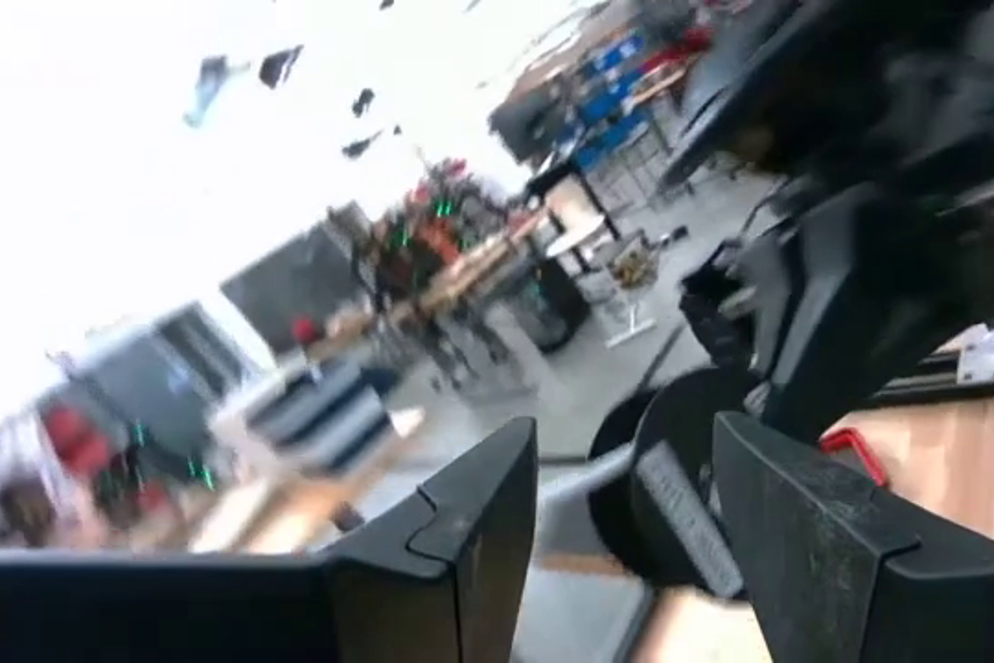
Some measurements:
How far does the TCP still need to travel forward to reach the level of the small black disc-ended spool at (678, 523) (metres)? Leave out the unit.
0.034

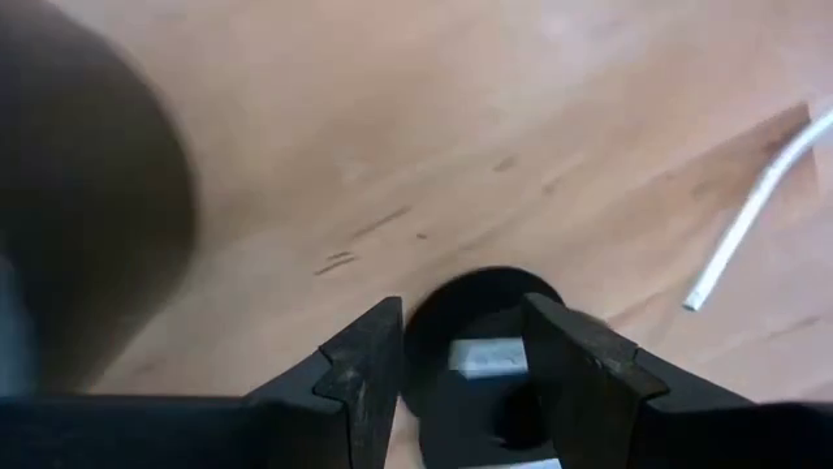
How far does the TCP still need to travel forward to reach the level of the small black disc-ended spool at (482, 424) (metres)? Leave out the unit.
0.029

